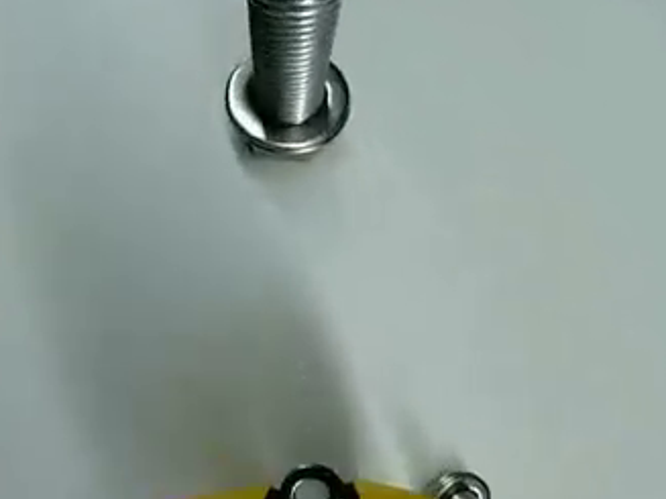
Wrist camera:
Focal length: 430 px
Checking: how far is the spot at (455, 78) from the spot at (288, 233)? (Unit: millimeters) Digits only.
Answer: 88
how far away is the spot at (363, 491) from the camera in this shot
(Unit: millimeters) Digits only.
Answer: 93
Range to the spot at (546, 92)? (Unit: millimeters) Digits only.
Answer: 156
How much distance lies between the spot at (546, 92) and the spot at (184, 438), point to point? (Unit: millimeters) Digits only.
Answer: 187
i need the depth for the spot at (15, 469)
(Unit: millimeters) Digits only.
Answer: 103
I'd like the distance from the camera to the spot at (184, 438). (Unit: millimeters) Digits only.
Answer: 114
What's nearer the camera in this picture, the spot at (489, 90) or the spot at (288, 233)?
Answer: spot at (288, 233)
